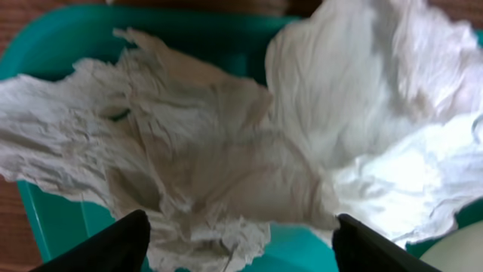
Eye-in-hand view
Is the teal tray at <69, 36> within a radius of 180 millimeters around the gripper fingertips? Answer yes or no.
Yes

